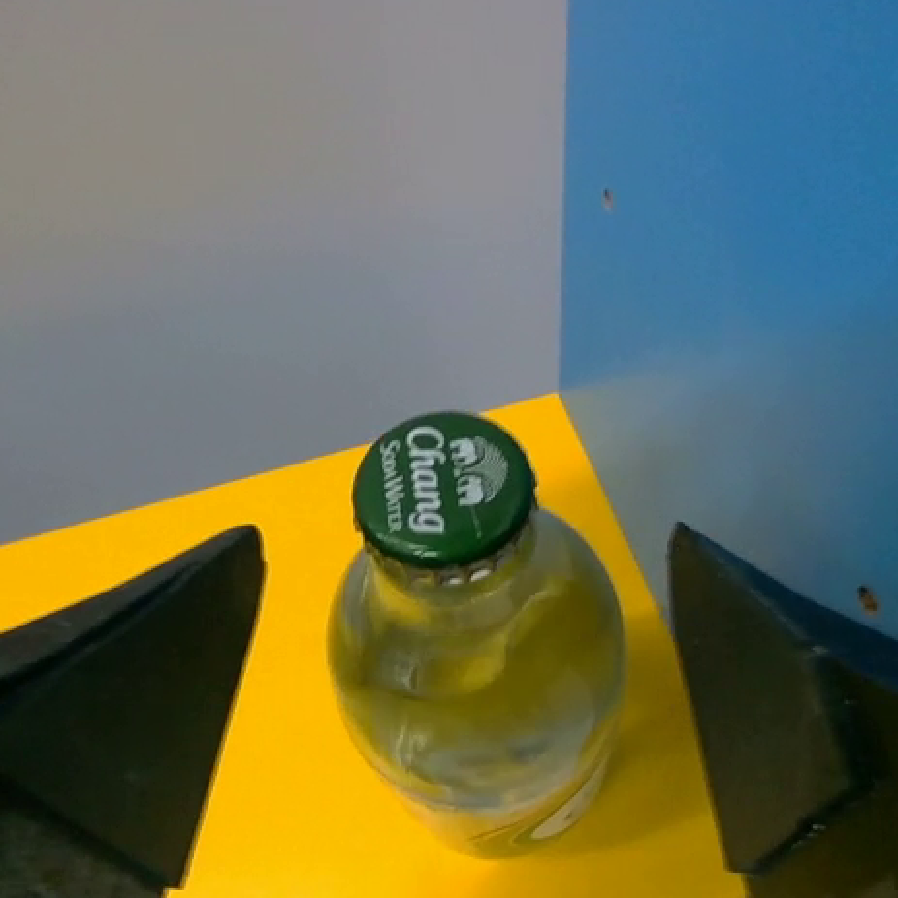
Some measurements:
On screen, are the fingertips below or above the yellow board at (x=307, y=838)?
above
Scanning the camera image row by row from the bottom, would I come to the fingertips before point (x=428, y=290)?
yes
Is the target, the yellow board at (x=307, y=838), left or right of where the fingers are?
left
